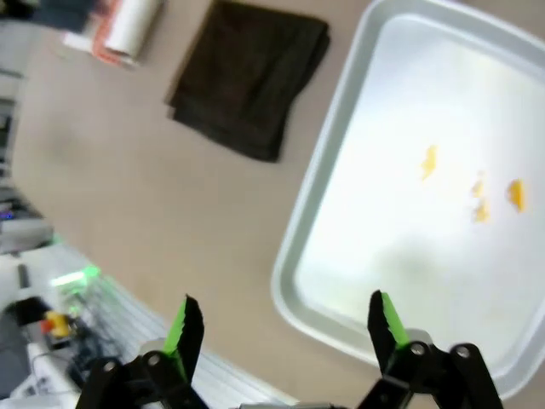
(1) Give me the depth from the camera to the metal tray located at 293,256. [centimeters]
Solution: 30.3 cm
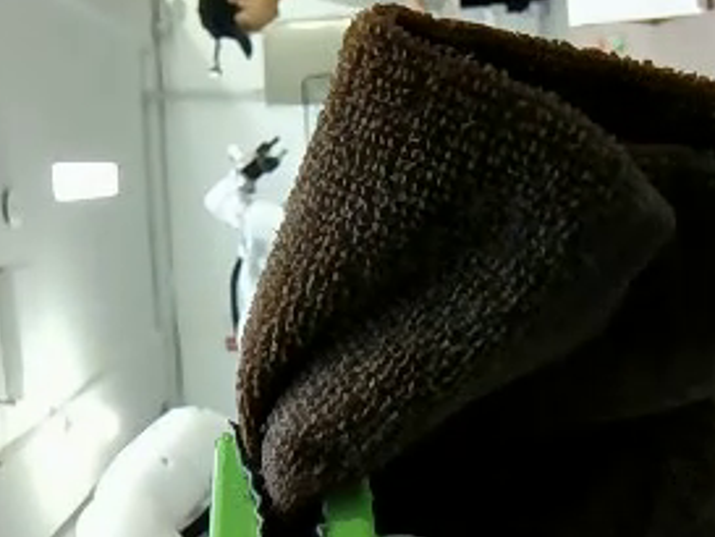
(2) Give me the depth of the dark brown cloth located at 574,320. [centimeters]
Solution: 11.5 cm
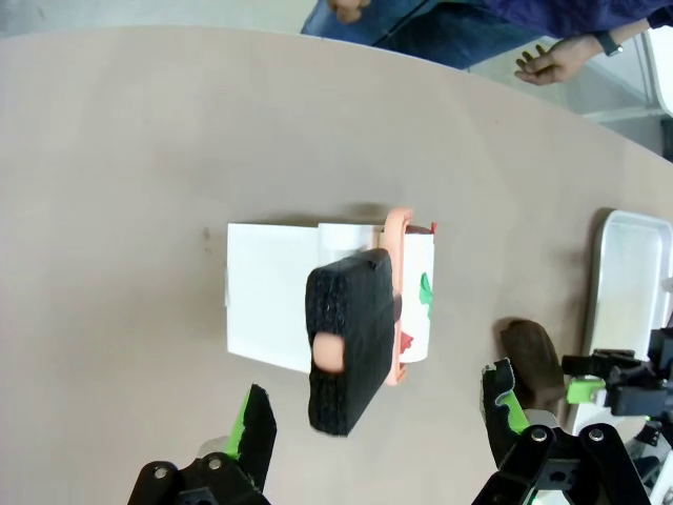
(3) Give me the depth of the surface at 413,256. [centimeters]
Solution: 26.9 cm
